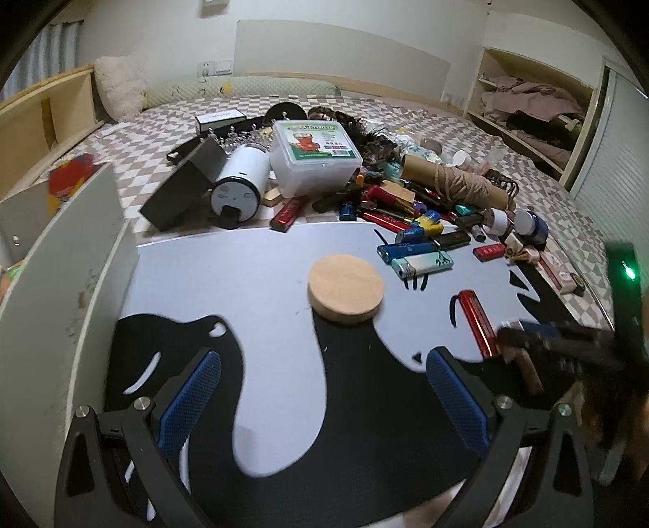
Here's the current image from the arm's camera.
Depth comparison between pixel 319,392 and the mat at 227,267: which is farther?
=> Of the pair pixel 319,392 and the mat at 227,267, the one farther out is the mat at 227,267.
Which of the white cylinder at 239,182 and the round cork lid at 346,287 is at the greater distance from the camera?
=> Between the white cylinder at 239,182 and the round cork lid at 346,287, the object deeper in the scene is the white cylinder.
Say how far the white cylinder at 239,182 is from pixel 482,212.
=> The Euclidean distance from the white cylinder at 239,182 to pixel 482,212 measures 385 millimetres.
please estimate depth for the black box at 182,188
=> The distance between the lens and the black box at 182,188 is 231 millimetres.
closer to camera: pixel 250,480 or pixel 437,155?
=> Checking pixel 250,480 against pixel 437,155, the one with less depth is pixel 250,480.
